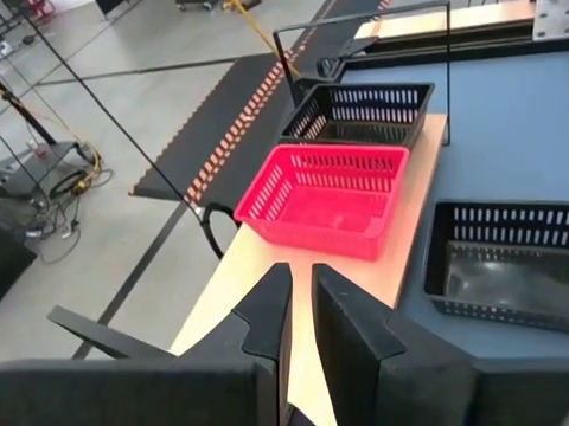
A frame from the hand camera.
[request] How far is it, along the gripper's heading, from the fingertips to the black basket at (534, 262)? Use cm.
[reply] 22.7cm forward.
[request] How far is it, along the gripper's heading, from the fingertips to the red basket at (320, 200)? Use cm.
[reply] 32.6cm forward.
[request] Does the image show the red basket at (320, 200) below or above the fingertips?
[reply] In the image, the red basket at (320, 200) is above the fingertips.
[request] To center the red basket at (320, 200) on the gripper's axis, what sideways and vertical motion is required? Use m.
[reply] Shift 0.054m to the right and 0.078m down.
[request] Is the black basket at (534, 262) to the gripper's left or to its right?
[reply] For the black basket at (534, 262), it's right.
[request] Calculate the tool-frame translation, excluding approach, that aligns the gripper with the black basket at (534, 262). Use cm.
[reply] Go 24.4cm to the right and 10.7cm down.
